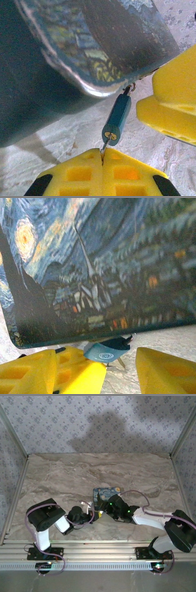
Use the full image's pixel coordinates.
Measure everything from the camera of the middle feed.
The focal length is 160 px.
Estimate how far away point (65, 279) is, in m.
0.074
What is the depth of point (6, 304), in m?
0.115
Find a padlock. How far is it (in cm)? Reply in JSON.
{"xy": [106, 349], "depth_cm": 10.7}
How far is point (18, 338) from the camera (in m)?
0.115
